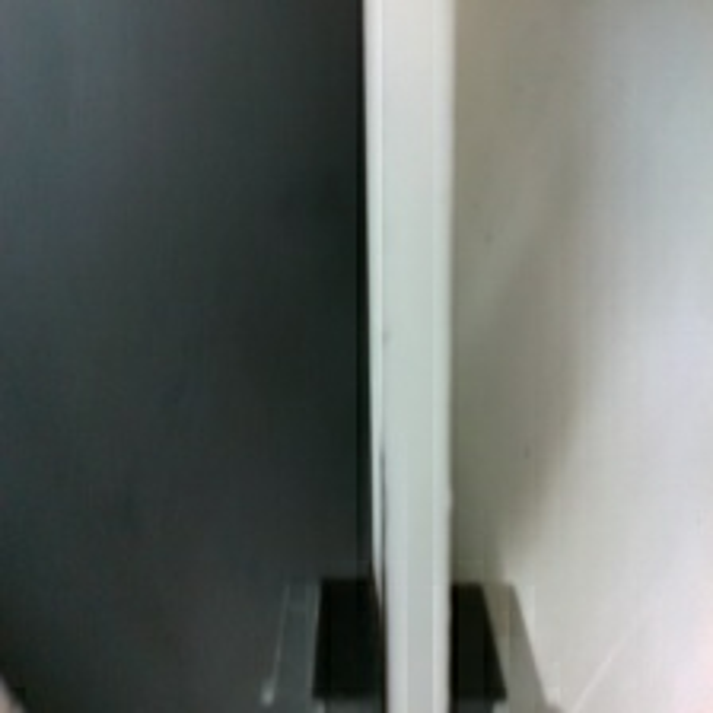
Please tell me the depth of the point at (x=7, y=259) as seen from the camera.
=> Approx. 11.4 centimeters.
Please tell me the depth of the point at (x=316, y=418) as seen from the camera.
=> Approx. 11.4 centimeters.
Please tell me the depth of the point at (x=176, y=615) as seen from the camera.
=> Approx. 12.7 centimeters.
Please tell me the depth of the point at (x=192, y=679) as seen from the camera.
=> Approx. 13.0 centimeters.
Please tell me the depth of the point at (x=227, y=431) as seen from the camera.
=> Approx. 11.7 centimeters.
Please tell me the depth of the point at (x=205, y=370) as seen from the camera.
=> Approx. 11.5 centimeters.
